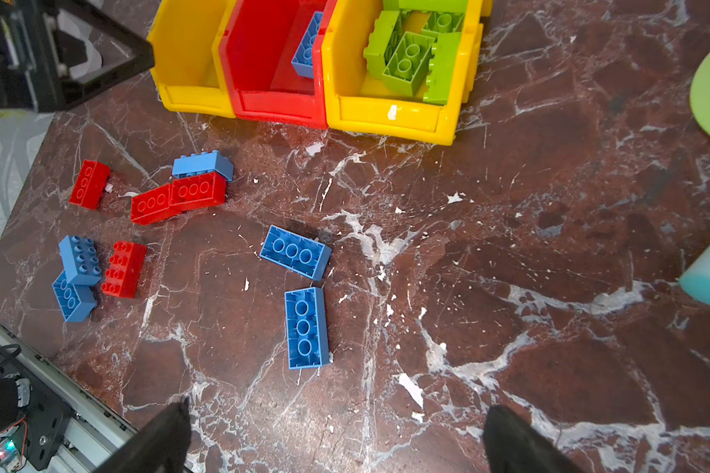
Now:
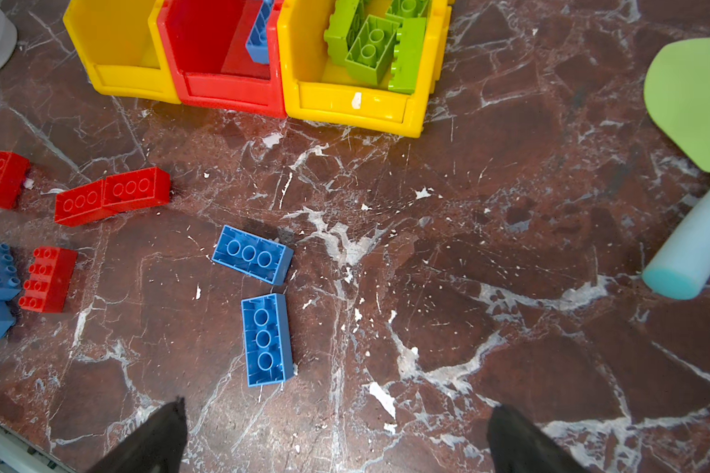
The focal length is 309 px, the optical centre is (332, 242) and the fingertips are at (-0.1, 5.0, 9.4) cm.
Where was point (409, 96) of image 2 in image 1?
[441, 107]
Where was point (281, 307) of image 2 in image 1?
[319, 300]
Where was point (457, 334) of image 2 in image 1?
[485, 332]
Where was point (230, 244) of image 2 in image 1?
[275, 243]
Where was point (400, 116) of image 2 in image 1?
[433, 126]
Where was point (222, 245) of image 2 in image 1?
[269, 243]
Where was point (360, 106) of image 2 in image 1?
[396, 117]
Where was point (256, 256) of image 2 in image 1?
[298, 253]
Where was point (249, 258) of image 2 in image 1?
[291, 255]
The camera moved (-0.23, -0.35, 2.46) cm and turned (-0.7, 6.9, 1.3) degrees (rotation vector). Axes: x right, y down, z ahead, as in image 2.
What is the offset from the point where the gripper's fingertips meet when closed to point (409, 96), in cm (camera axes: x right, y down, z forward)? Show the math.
Same point in image 1: (441, 107)
Lens distortion: small, but non-square pixels can throw off triangulation
Estimated depth ≈ 23.5 cm
Right of the camera ≈ 5.9 cm
Down from the camera ≈ -10.4 cm
Offset = (right, down, depth) - fingertips = (5.9, -10.4, 23.5) - (-0.1, 5.0, 9.4) = (6.0, -15.4, 14.1) cm
Between the fingers? no
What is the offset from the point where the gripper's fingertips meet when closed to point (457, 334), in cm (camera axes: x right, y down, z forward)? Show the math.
Same point in image 1: (485, 332)
Lens distortion: small
Corrected for the turn = (485, 332) rotated by (0.7, -6.9, -1.3) degrees = (442, 321)
Disparity in x = 442 - 457 = -15 px
Pixels from centre = 442 - 332 = 110 px
Depth = (focal length * move right - pixels from centre * move ahead) / disparity = (309 * (-0.23) - 110 * 2.46) / (-15) = (-71.07 - 270.6) / (-15) = -341.67 / (-15) = 22.8 cm
Right of the camera ≈ 9.2 cm
Down from the camera ≈ 6.4 cm
Offset = (right, down, depth) - fingertips = (9.2, 6.4, 22.8) - (-0.1, 5.0, 9.4) = (9.3, 1.4, 13.4) cm
Between the fingers? no
